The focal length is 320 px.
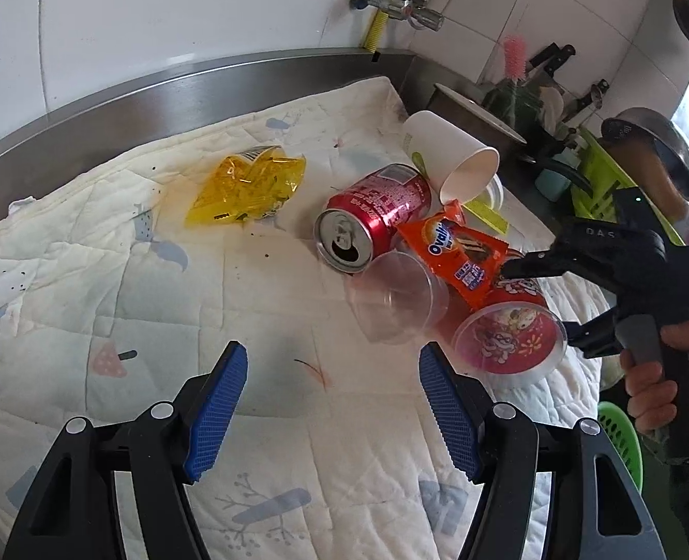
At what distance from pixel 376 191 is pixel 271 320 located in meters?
0.124

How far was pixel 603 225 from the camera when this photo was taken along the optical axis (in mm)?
163

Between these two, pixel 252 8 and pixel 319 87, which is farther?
pixel 319 87

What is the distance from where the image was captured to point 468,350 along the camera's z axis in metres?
0.255

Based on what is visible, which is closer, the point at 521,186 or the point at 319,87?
the point at 319,87

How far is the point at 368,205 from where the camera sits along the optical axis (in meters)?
0.226

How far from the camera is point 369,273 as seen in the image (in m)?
0.248

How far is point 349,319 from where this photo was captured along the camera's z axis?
9.55 inches

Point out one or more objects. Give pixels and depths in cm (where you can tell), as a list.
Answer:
- red soda can (375, 213): 22.5 cm
- crumpled yellow wrapper (248, 185): 23.3 cm
- green basket (620, 438)
- clear plastic cup (395, 296)

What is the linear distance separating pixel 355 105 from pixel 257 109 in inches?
7.77

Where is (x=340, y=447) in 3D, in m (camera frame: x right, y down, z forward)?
(-0.002, 0.106, 0.182)

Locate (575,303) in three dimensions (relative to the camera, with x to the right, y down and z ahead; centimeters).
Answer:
(31.7, 3.5, 35.2)

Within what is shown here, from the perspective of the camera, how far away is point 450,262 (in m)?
0.222

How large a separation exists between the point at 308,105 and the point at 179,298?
283 millimetres

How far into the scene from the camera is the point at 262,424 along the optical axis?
177mm

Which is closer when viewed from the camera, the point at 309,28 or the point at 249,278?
the point at 249,278

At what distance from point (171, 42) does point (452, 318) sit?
33.0 cm

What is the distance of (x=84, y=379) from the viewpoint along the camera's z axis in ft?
0.478
